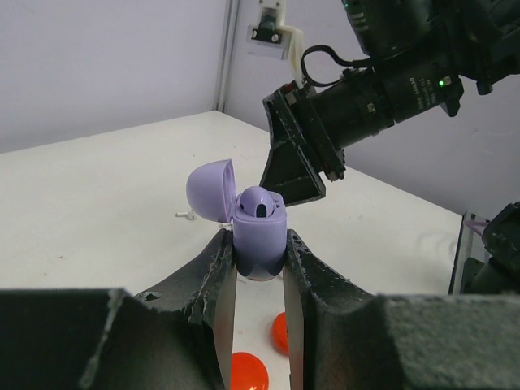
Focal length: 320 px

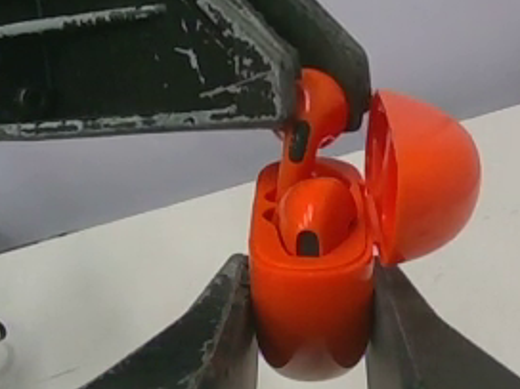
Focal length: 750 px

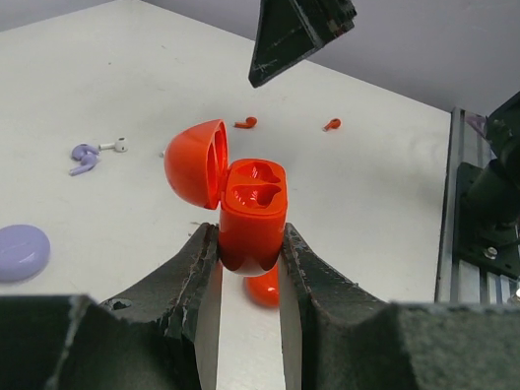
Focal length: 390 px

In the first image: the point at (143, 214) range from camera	474 mm
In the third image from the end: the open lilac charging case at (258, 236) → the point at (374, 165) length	739 mm
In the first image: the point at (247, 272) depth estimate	119 mm
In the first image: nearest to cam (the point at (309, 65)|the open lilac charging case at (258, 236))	the open lilac charging case at (258, 236)
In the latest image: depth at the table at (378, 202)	462 mm
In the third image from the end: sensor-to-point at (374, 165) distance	787 mm
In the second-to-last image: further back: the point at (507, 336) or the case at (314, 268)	the point at (507, 336)
